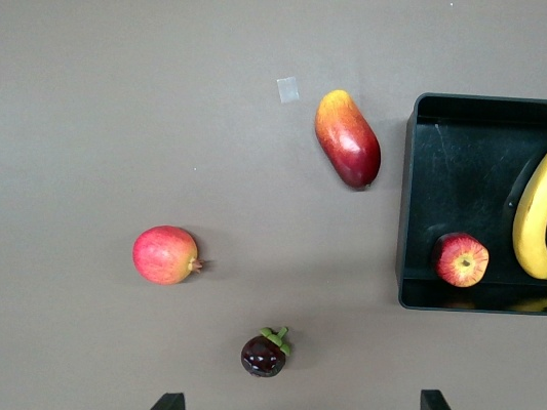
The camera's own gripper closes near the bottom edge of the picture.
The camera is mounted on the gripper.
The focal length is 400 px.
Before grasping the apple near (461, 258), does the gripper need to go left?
No
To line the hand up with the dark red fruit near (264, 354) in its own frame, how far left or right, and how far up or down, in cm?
Left: 8.0 cm; down: 11.0 cm
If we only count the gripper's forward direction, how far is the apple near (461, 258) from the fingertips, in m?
About 0.330 m
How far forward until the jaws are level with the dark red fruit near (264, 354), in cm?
About 36.3 cm
